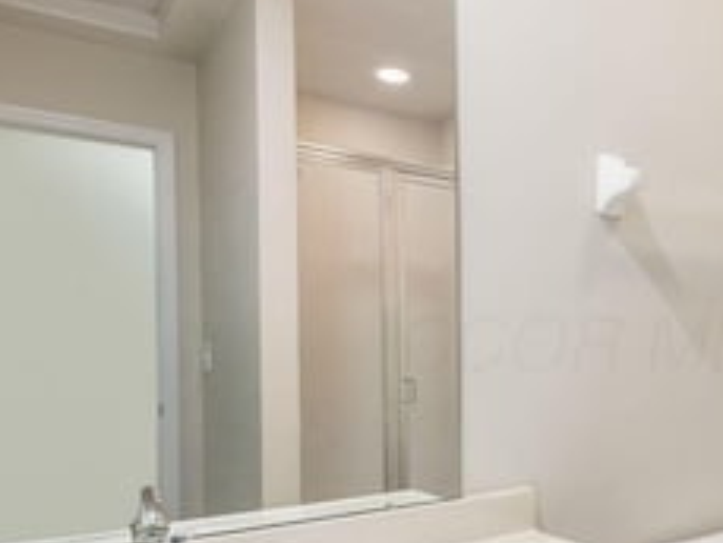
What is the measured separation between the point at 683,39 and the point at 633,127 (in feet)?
0.87

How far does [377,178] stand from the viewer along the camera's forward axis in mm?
1305

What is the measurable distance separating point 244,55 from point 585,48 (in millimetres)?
622

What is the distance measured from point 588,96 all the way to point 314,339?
27.5 inches

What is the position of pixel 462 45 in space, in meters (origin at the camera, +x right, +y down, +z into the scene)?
(0.19, -0.39, 1.35)

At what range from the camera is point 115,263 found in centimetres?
121

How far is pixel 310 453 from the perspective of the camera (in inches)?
48.8

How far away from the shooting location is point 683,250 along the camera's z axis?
4.91 feet

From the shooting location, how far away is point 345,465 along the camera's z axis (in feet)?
4.07

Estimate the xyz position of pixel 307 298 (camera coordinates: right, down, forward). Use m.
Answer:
(-0.06, 0.05, 1.27)

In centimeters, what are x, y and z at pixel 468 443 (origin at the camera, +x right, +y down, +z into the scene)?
(19, 30, 129)

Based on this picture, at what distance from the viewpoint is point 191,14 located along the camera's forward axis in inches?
49.2

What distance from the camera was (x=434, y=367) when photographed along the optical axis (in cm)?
130

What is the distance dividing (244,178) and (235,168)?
0.7 inches

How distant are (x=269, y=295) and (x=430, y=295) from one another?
25cm

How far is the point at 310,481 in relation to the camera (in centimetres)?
122

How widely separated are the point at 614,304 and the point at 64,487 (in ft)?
3.07

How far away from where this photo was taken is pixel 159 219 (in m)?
1.23
